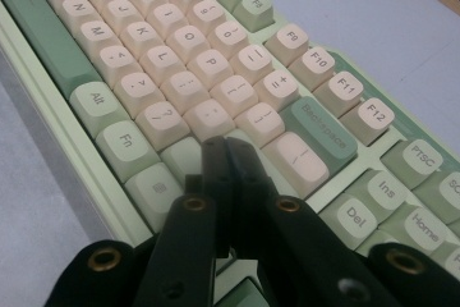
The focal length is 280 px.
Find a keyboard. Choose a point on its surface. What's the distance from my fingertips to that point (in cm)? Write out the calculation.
Where the fingertips would meet: at (223, 169), depth ≈ 11.2 cm
Keyboard: at (151, 74), depth ≈ 13.0 cm
Ahead = object depth - fingertip depth = 13.0 - 11.2 = 1.8 cm
Right of the fingertips ≈ -3.2 cm
Down from the fingertips ≈ -4.3 cm
Straight-line distance = sqrt(ahead^2 + right^2 + down^2) = sqrt(1.8^2 + (-3.2)^2 + (-4.3)^2) = 5.7 cm
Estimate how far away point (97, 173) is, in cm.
10.8
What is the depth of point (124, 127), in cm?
11.1
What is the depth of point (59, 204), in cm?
12.0
